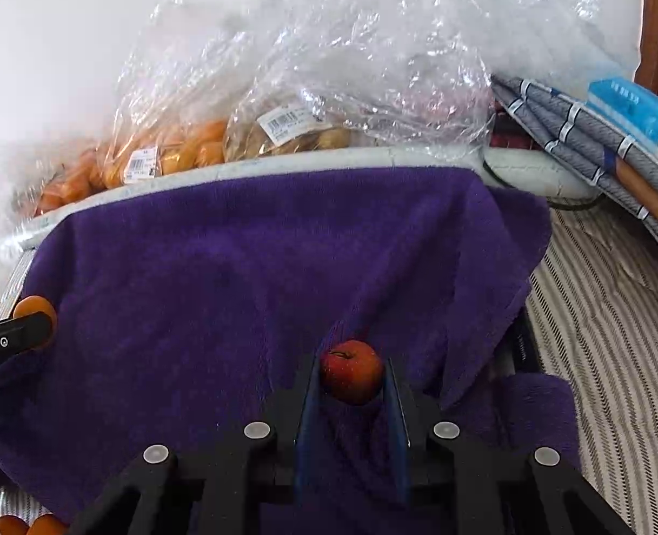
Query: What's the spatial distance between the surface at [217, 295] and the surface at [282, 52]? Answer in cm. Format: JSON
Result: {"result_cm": 21.7}
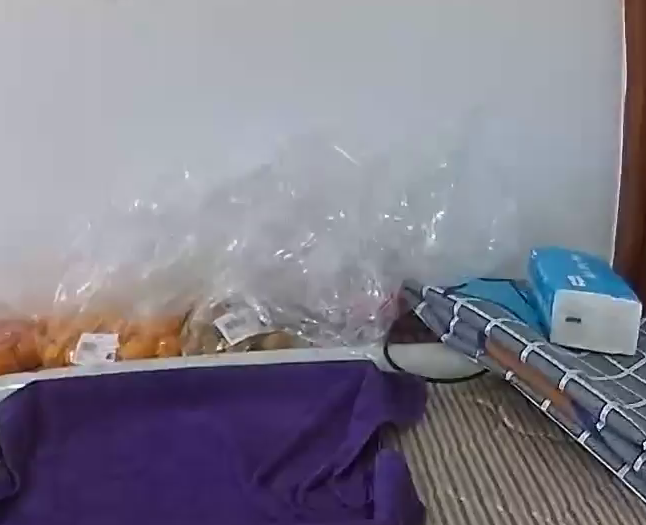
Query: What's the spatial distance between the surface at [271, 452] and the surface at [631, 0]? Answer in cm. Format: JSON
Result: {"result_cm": 65.4}
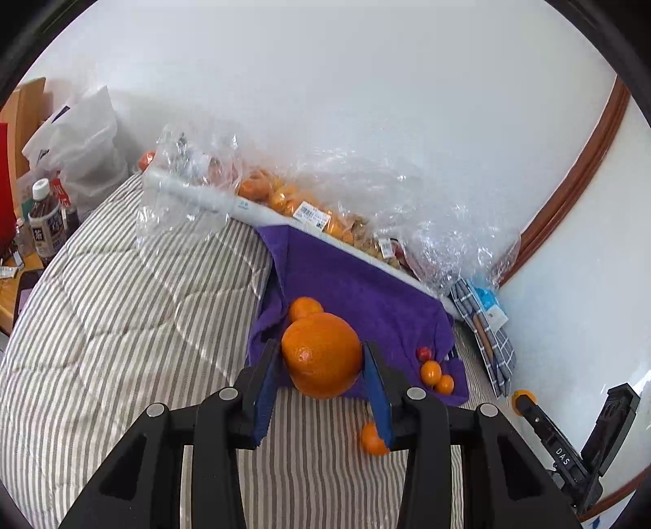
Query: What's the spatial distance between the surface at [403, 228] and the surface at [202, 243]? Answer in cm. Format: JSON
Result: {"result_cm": 36.6}
